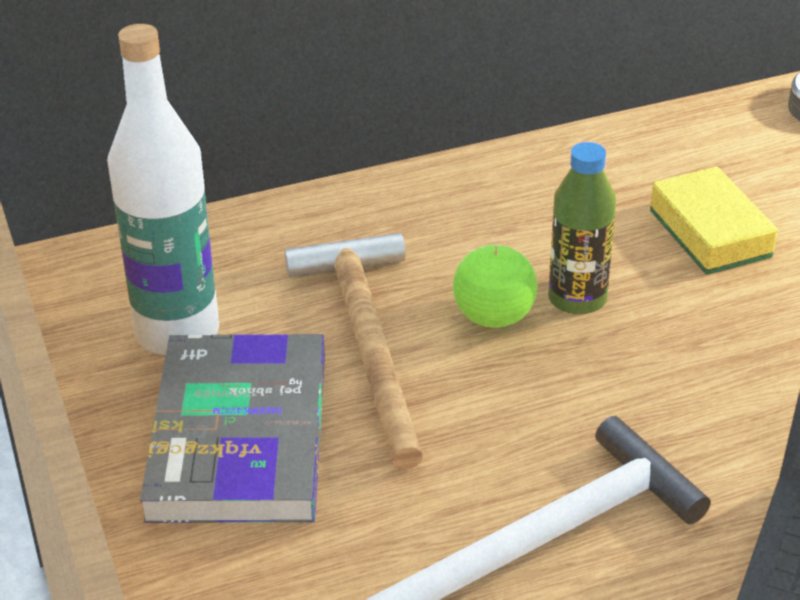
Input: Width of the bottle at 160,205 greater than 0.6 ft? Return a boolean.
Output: False
